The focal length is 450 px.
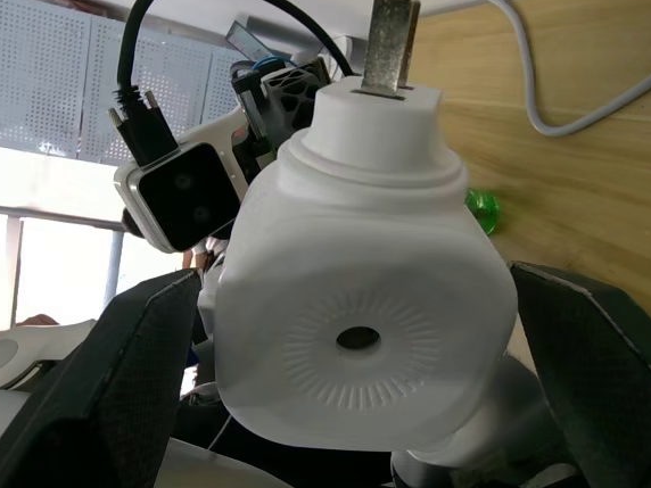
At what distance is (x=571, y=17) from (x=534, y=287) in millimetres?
385

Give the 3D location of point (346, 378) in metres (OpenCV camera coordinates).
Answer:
(0.005, 0.030, 0.099)

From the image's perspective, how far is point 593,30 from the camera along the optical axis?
1.150ft

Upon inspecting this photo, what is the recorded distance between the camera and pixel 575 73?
36.3 cm

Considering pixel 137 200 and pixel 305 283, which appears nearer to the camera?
pixel 305 283

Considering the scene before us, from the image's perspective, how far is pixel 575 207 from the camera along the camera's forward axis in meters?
0.354

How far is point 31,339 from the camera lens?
326 mm

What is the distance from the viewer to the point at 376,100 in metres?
0.077

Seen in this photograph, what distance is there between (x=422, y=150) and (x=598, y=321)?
1.58 inches

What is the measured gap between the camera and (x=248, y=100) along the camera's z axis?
206 millimetres

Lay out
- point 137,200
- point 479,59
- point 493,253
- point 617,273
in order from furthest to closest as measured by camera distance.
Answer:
point 479,59, point 617,273, point 137,200, point 493,253

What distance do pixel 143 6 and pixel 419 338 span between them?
0.179m

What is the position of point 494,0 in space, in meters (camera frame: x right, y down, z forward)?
(0.177, -0.256, 0.457)

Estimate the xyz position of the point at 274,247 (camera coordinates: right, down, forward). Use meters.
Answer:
(-0.009, 0.001, 0.079)

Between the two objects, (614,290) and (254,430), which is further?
(254,430)

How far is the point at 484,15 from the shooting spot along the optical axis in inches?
18.94

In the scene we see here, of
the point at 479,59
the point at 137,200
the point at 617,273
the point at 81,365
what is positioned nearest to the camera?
the point at 81,365

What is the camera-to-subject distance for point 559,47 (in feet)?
1.252

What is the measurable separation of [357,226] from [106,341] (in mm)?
44

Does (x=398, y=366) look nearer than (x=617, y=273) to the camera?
Yes

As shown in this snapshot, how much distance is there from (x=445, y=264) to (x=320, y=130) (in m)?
0.033

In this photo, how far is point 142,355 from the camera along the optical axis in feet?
0.230

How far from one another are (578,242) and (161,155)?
0.314 metres
